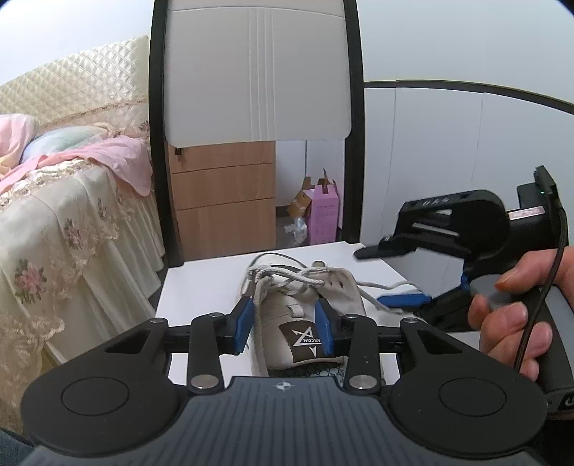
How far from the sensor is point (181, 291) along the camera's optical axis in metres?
0.356

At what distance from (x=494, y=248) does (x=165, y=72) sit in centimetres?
45.5

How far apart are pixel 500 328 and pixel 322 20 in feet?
1.586

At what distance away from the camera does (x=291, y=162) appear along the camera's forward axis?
1522mm

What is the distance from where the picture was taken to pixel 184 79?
32.8cm

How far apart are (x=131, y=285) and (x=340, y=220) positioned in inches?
39.31

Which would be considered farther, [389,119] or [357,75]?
[389,119]

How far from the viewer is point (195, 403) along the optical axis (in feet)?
0.163

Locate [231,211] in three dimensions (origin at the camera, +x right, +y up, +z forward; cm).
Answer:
(-20.6, 11.4, 105.8)

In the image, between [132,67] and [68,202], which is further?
[132,67]

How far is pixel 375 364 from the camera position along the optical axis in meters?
0.066

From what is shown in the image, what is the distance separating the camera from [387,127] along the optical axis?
32.74 inches

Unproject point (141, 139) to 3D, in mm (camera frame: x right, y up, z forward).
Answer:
(-630, 446, 1014)

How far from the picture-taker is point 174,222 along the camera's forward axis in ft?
1.323

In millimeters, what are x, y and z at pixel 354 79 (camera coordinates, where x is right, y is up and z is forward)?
(122, 272, 385)

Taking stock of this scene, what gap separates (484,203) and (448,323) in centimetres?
11.7

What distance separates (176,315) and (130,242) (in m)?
0.441

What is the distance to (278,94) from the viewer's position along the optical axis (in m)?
0.372

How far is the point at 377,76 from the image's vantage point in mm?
803

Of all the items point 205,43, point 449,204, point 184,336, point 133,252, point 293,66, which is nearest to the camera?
point 184,336

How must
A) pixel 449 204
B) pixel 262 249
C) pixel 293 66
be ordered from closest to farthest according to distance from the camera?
pixel 449 204 < pixel 293 66 < pixel 262 249

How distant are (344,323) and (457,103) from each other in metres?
0.733

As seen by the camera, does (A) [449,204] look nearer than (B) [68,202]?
Yes
